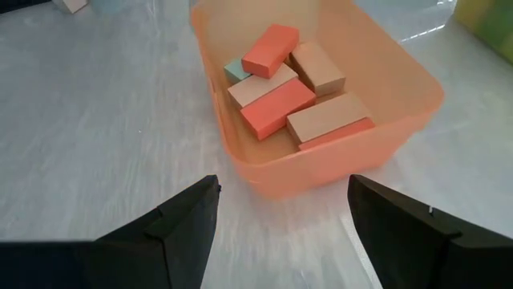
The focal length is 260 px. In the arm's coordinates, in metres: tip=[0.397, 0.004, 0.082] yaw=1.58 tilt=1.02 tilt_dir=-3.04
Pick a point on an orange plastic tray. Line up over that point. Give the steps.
Orange plastic tray: pixel (337, 160)
Going straight down, the gripper lands at: (290, 245)
Error right in the image ~ 0.032 m
Error up in the image ~ 0.036 m
Image right, in the arm's axes = (cos(yaw), sin(yaw)) = (cos(1.58), sin(1.58)) = (-0.009, 1.000)
Image up, in the arm's axes = (-sin(yaw), cos(yaw)) = (-1.000, -0.009)
Move = error right * image right + error up * image up = 0.032 * (-0.009, 1.000) + 0.036 * (-1.000, -0.009) = (-0.036, 0.032) m
New position = tip + move = (0.397, 0.004) + (-0.036, 0.032) = (0.361, 0.036) m
Length of the move = sqrt((-0.036)**2 + 0.032**2) = 0.048 m
Lined up before moving (within 0.02 m)? 0.048 >= 0.02, so no
